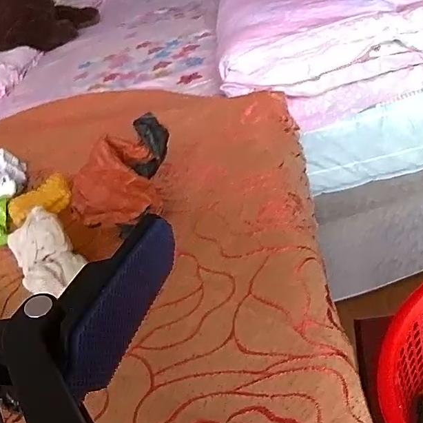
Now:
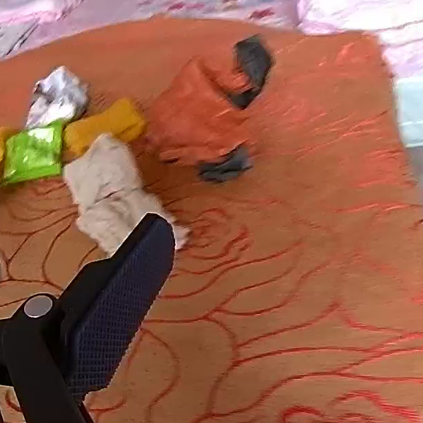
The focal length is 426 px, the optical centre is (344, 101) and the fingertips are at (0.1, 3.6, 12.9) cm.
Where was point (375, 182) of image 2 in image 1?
[267, 229]
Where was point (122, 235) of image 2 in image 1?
[57, 287]
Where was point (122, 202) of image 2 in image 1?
[55, 263]
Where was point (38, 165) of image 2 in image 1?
out of view
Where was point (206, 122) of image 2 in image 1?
[119, 191]
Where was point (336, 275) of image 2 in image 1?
[232, 311]
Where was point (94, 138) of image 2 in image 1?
[29, 210]
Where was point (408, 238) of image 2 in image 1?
[295, 275]
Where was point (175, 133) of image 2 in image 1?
[95, 202]
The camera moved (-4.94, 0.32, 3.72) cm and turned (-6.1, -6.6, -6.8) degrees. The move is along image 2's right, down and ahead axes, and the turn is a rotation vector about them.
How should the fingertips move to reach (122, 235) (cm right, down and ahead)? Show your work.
Match in image 1: (57, 287)
Lens distortion: too large to triangulate
Depth: about 19.9 cm
Right of the camera: about -12.0 cm
Down from the camera: about 7.3 cm
From the fingertips = (right, down, depth) - fingertips = (-12.0, 7.3, 19.9) - (0.1, 3.6, 12.9) = (-12.1, 3.7, 7.0) cm
Would closing now pinch that exact spot? no
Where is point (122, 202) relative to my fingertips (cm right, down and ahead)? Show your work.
Match in image 1: (55, 263)
Lens distortion: too large to triangulate
Depth: about 21.2 cm
Right of the camera: about -12.5 cm
Down from the camera: about 5.7 cm
From the fingertips = (right, down, depth) - fingertips = (-12.5, 5.7, 21.2) - (0.1, 3.6, 12.9) = (-12.6, 2.1, 8.3) cm
Would closing now pinch that exact spot? no
